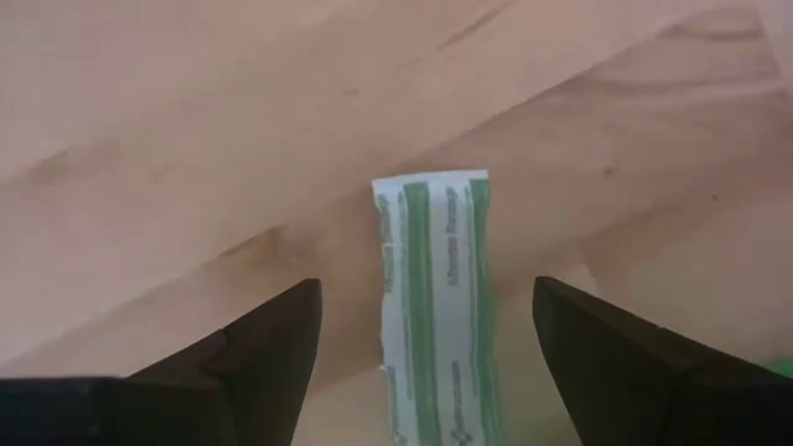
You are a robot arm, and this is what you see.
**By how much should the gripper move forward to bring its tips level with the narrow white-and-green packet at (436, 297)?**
10 millimeters

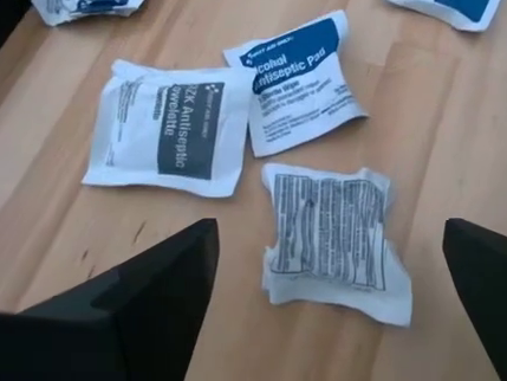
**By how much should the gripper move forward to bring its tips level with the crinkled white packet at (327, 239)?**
9 millimeters

